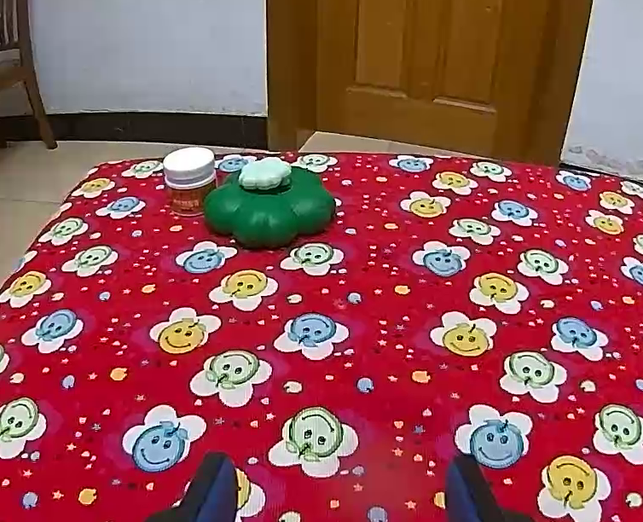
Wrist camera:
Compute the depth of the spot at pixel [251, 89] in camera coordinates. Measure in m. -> ~1.73 metres
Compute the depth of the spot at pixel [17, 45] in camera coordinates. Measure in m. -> ~1.70 metres
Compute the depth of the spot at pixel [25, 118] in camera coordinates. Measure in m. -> ~1.97 metres
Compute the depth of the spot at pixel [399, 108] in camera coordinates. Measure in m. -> ~1.83 metres
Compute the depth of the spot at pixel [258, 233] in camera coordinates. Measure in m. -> ~0.35 metres
